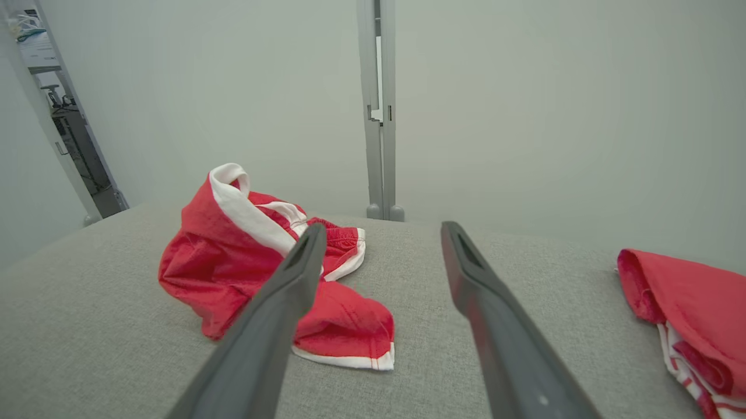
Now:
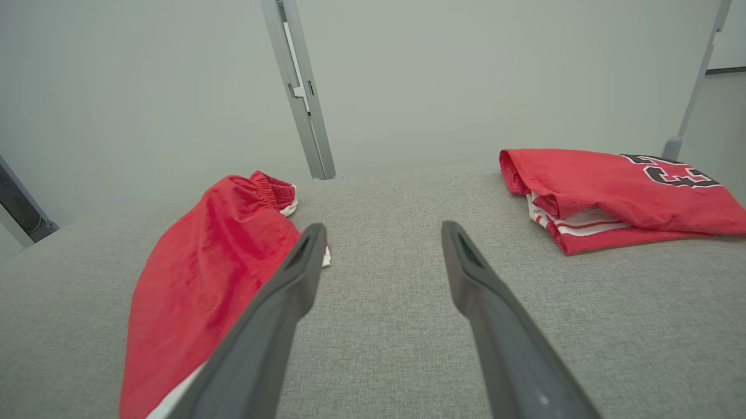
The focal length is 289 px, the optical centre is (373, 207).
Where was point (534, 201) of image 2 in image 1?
[675, 345]
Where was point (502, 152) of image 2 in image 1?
[624, 252]
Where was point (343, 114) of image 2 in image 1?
[417, 145]
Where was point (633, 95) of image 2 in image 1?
out of view
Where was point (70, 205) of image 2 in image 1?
[138, 178]
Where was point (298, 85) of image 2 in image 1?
[377, 107]
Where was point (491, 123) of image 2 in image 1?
[585, 184]
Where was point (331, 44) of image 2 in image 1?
[422, 71]
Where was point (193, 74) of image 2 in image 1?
[275, 79]
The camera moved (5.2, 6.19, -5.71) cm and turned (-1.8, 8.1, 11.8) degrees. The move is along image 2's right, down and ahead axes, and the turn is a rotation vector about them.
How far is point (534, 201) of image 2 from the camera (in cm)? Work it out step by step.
Same point in image 1: (675, 345)
Lens distortion: too large to triangulate
Depth by eye ≈ 31.1 cm
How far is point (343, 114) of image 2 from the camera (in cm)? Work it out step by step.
Same point in image 1: (417, 145)
Lens distortion: small
With the camera's turn undone = (417, 145) rotated by (1.8, -8.1, -11.8) degrees = (362, 133)
Disparity in x = 362 − 343 = 19 px
Pixels from centre = 362 − 373 = -11 px
Depth = (focal length × move right − pixels from centre × move ahead) / disparity = (289 × 5.2 − (-11) × (-5.71)) / 19 = (1502.8 − 62.81) / 19 = 1439.99 / 19 = 75.8 cm
